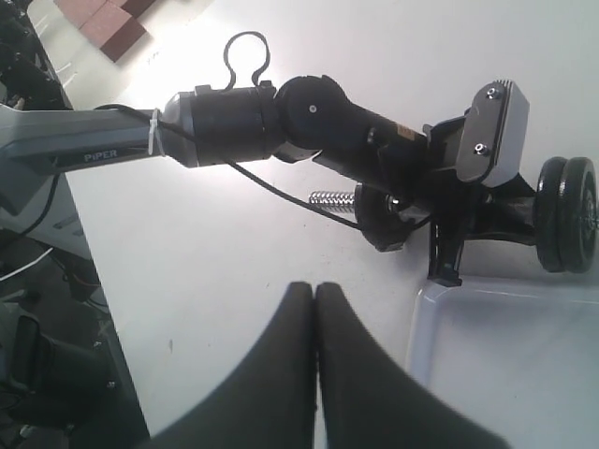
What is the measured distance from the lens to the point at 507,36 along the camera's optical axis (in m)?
0.56

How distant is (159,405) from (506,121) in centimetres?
46.7

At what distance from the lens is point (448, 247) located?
0.35 m

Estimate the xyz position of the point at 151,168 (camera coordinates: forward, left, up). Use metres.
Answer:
(0.802, 0.255, 0.067)

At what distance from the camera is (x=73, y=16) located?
4.338 feet

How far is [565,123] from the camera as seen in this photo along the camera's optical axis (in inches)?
18.16

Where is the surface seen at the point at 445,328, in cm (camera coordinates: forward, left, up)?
(41.6, -13.2, -10.9)

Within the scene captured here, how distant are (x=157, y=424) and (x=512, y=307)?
39.2 centimetres

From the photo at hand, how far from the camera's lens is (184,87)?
876 mm

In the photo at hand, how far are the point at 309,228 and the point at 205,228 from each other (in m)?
0.17

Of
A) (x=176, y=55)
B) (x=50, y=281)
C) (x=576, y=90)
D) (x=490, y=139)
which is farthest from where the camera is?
(x=50, y=281)

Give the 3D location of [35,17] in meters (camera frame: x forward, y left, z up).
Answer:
(1.657, 0.936, 0.677)

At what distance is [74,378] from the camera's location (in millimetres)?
547

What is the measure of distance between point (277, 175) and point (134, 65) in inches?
23.42

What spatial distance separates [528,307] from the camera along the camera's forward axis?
1.282 feet

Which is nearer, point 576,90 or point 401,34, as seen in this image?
point 576,90

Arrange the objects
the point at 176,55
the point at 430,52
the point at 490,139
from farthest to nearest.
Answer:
the point at 176,55 > the point at 430,52 > the point at 490,139

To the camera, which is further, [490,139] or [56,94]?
[56,94]

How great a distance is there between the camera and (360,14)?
0.73 meters

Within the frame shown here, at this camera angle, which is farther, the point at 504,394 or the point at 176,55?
the point at 176,55

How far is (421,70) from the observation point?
1.964ft

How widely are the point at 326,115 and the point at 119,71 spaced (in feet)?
2.89

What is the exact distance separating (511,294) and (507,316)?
0.066 feet
